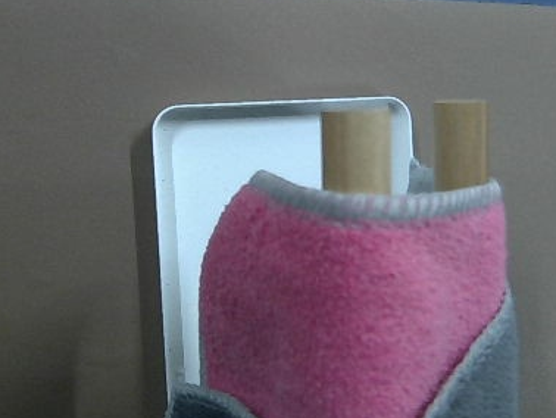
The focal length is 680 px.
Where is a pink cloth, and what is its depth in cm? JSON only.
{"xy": [337, 321], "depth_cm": 14.8}
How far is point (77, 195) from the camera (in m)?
0.26
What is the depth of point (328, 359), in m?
0.15
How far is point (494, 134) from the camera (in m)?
0.31
